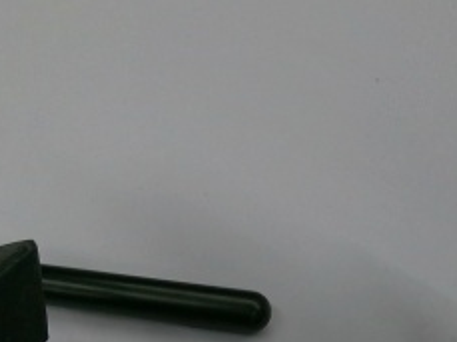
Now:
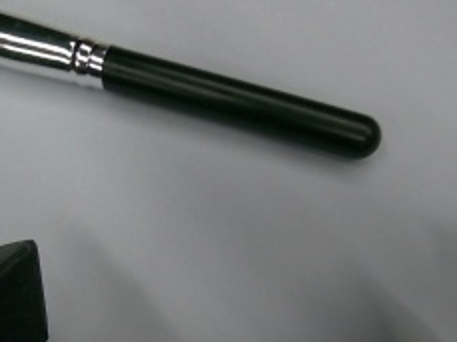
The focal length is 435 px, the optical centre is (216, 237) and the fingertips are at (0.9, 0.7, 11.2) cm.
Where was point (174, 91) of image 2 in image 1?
[78, 293]
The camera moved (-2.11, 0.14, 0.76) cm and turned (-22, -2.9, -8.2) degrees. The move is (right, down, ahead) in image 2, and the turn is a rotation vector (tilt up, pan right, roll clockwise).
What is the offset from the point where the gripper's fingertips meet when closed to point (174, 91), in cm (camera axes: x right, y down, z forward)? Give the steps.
Same point in image 1: (78, 293)
Lens distortion: small
Without the rotation = (78, 293) rotated by (22, 2.9, 8.2) degrees = (103, 105)
Parallax in x = 103 - 174 = -71 px
Pixels from centre = 103 - 216 = -113 px
Depth = (focal length * move right - pixels from centre * move ahead) / parallax = (435 * (-2.11) - (-113) * 0.76) / (-71) = (-917.85 - (-85.88)) / (-71) = -831.97 / (-71) = 11.7 cm
Right of the camera = (x - centre x) * depth / focal length = (174 - 216) * 11.7 / 435 = -1.1 cm
Down from the camera = (y - centre y) * depth / focal length = (91 - 237) * 11.7 / 435 = -3.9 cm
From the fingertips = (right, down, depth) - fingertips = (-1.1, -3.9, 11.7) - (0.9, 0.7, 11.2) = (-2.0, -4.6, 0.5) cm
Between the fingers? no
